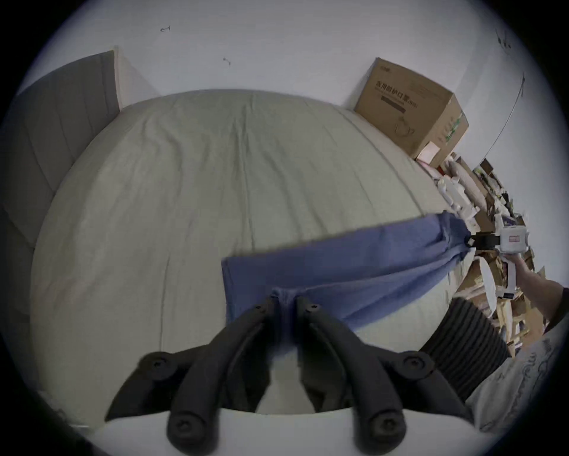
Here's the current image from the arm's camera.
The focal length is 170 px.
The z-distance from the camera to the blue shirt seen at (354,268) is 22 cm.
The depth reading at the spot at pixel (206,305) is 16 cm.
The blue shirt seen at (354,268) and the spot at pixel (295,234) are 10 cm apart.
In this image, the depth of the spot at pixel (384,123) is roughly 81 cm.
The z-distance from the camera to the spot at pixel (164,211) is 20 cm.
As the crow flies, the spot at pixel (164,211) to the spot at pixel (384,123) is 120 cm.
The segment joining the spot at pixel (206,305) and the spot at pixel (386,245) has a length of 29 cm.
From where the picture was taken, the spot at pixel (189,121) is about 37 cm away.
